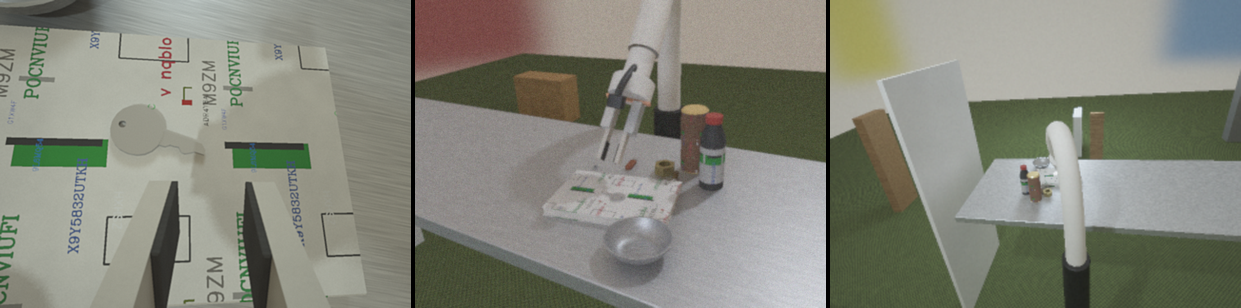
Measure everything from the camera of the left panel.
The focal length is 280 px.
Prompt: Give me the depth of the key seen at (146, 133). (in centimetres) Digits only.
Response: 14.9

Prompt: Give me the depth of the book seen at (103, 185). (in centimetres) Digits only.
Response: 14.2

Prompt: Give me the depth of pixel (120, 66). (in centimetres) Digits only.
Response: 16.2

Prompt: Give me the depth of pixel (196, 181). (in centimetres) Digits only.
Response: 14.8

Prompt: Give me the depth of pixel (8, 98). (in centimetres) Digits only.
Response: 14.8

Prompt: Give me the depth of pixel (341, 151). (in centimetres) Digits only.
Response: 16.5

